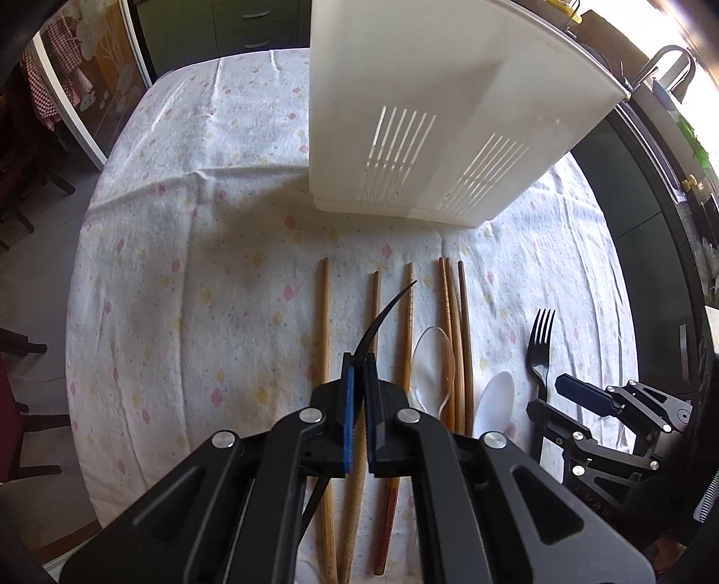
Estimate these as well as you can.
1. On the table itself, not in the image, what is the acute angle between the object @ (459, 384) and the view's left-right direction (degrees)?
approx. 89 deg
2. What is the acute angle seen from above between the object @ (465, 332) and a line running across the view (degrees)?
approx. 89 deg
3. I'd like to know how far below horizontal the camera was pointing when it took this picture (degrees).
approx. 72 deg
